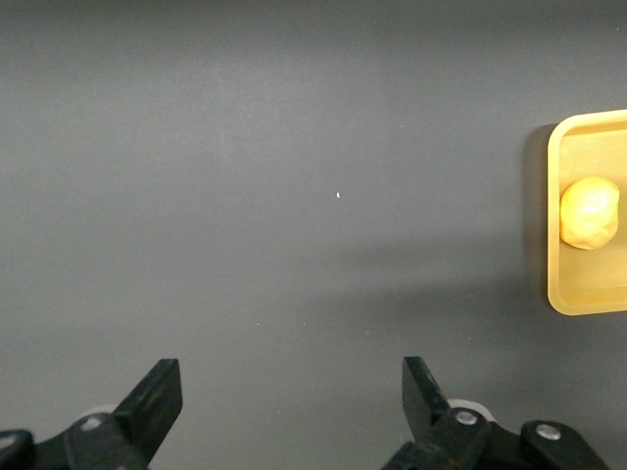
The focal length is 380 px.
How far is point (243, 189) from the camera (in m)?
0.516
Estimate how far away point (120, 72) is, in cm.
49.1
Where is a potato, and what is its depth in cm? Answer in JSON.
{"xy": [589, 212], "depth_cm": 46.6}
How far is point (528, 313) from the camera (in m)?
0.542
